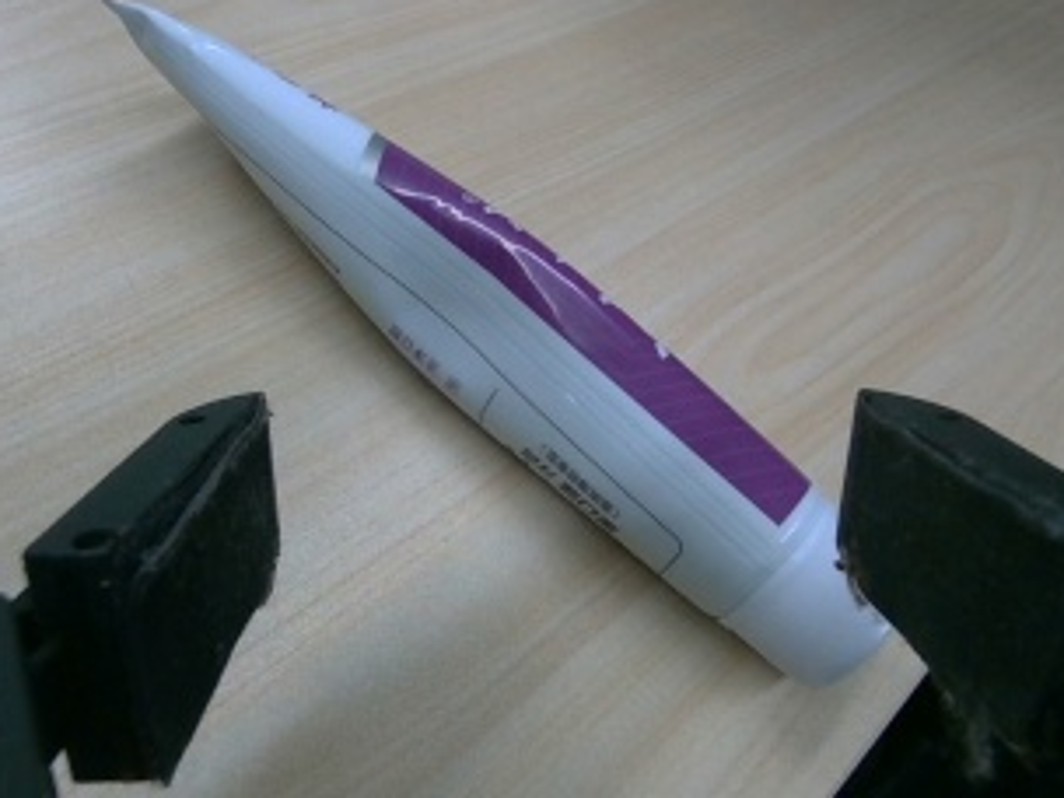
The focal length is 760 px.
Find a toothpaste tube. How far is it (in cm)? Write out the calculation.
Position in the image: (533, 351)
Endpoints: (131, 4), (872, 646)
Size in the image = √((872 − 131)² + (646 − 4)²) = 980 px
Physical size ≈ 19.2 cm
Distance = focal length × physical size ÷ size in the image = 760 × 19.2 ÷ 980 = 14.9 cm
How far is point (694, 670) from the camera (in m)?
0.14
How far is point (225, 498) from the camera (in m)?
0.08
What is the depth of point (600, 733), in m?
0.13
